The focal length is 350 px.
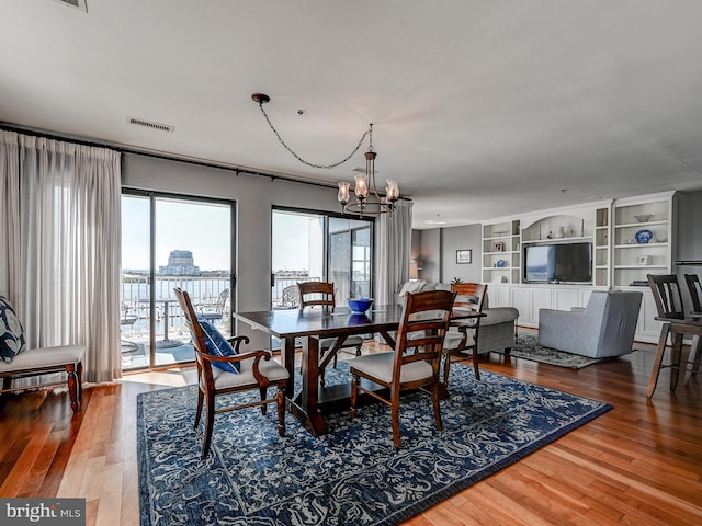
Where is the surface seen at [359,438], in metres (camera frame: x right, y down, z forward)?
(0.06, 1.20, 2.36)

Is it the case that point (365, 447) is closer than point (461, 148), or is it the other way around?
point (365, 447)

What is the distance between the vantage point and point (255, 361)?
7.29ft

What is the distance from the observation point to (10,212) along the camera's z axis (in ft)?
10.3

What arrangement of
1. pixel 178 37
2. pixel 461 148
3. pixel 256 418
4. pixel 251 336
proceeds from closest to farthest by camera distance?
pixel 178 37
pixel 256 418
pixel 461 148
pixel 251 336

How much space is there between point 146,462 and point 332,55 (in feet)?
8.85

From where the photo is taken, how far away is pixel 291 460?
2.09 metres

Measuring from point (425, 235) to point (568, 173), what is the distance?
612 cm

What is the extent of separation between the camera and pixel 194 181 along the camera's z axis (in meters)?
4.21

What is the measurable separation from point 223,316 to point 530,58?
422cm

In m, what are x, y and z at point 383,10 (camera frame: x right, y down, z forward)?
(0.16, -1.27, 1.75)

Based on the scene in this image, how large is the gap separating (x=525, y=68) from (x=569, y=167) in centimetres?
266

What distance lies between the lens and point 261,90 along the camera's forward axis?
255 cm

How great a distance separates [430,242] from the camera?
10.5 m

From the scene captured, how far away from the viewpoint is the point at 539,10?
5.66ft

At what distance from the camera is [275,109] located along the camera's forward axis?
2.85 meters

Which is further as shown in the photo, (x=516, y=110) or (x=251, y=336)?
(x=251, y=336)

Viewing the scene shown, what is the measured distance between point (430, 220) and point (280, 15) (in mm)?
7361

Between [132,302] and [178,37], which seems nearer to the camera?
[178,37]

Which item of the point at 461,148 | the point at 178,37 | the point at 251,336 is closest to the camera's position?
the point at 178,37

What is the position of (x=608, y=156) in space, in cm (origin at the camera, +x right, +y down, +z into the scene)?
(289, -120, 391)

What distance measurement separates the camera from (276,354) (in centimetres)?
426

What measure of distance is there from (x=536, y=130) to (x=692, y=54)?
1220 mm
